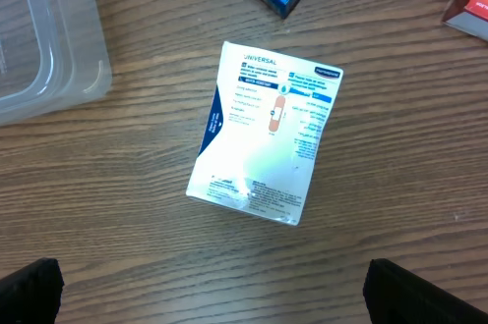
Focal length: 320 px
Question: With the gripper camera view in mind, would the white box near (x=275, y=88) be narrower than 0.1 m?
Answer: yes

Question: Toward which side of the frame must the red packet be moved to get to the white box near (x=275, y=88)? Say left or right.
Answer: left

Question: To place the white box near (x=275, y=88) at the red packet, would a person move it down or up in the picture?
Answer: up

